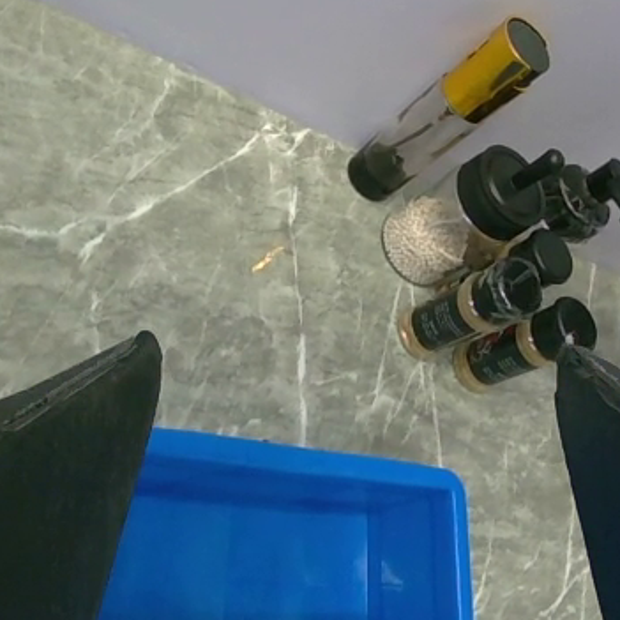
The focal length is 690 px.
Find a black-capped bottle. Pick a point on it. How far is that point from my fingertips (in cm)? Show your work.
Where the fingertips would meet: pixel (355, 357), depth ≈ 14.9 cm
Black-capped bottle: pixel (529, 345), depth ≈ 46.7 cm
Forward = object depth - fingertip depth = 46.7 - 14.9 = 31.8 cm
Right of the fingertips ≈ 10.5 cm
Down from the fingertips ≈ 3.0 cm
Distance = √(forward² + right² + down²) = √(31.8² + 10.5² + 3.0²) = 33.6 cm
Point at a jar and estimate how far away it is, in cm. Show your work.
Position in the image: (449, 230)
Opposite edges: (450, 172), (501, 248)
Size in the image = √((501 - 450)² + (248 - 172)²) = 92 px
True size ≈ 6.3 cm
Depth = focal length · true size / size in the image = 690 · 6.3 / 92 = 47.2 cm
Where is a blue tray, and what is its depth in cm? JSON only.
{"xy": [281, 569], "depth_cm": 38.0}
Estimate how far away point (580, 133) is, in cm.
52.8
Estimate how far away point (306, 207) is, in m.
0.494
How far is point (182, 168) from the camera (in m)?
0.445
